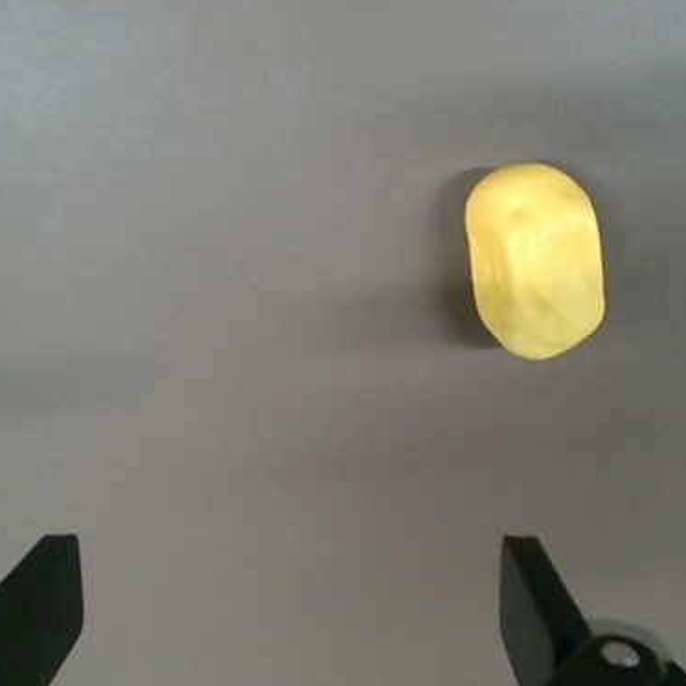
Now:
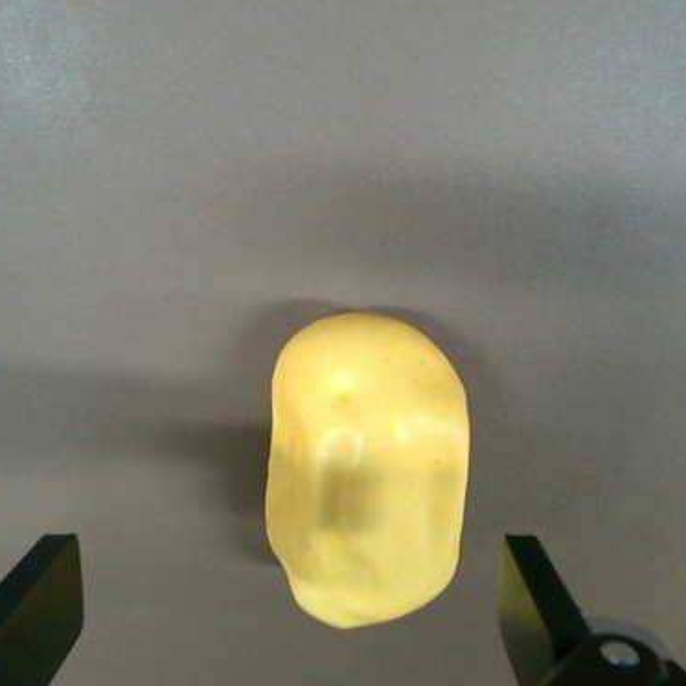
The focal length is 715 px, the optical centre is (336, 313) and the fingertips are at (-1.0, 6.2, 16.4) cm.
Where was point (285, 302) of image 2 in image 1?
[460, 173]
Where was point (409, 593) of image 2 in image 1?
[581, 322]
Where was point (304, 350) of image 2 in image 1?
[484, 192]
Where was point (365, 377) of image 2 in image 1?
[527, 197]
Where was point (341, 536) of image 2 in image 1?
[531, 294]
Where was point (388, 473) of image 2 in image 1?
[553, 251]
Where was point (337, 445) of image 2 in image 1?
[519, 241]
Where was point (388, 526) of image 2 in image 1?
[559, 283]
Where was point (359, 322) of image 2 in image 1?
[515, 168]
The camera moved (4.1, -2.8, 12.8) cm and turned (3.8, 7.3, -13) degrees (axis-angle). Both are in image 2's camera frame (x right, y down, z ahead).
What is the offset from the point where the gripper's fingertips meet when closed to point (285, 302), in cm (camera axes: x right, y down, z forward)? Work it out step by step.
Same point in image 1: (460, 173)
Lens distortion: small
Without the rotation = (460, 173) rotated by (-3.8, -7.3, 13) degrees = (390, 244)
Shift in x = 390 - 285 = 105 px
Pixels from centre = 390 - 336 = 54 px
Depth = (focal length × move right - pixels from centre × move ahead) / shift = (715 × 4.1 - 54 × 12.8) / 105 = (2931.5 - 691.2) / 105 = 2240.3 / 105 = 21.3 cm
Right of the camera = (x - centre x) × depth / focal length = (285 - 336) × 21.3 / 715 = -1.5 cm
Down from the camera = (y - centre y) × depth / focal length = (302 - 313) × 21.3 / 715 = -0.3 cm
Offset = (right, down, depth) - fingertips = (-1.5, -0.3, 21.3) - (-1.0, 6.2, 16.4) = (-0.5, -6.5, 4.9) cm
Between the fingers? no
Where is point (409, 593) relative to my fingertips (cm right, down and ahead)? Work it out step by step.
Same point in image 1: (581, 322)
Lens distortion: small
Without the rotation = (581, 322) rotated by (-3.8, -7.3, 13) degrees = (471, 411)
Shift in y = 411 - 593 = -182 px
Pixels from centre = 411 - 313 = 98 px
Depth = (focal length × move down - pixels from centre × move ahead) / shift = (715 × (-2.8) - 98 × 12.8) / (-182) = (-2002 - 1254.4) / (-182) = -3256.4 / (-182) = 17.9 cm
Right of the camera = (x - centre x) × depth / focal length = (409 - 336) × 17.9 / 715 = 1.8 cm
Down from the camera = (y - centre y) × depth / focal length = (593 - 313) × 17.9 / 715 = 7.0 cm
Offset = (right, down, depth) - fingertips = (1.8, 7.0, 17.9) - (-1.0, 6.2, 16.4) = (2.8, 0.8, 1.5) cm
Between the fingers? maybe
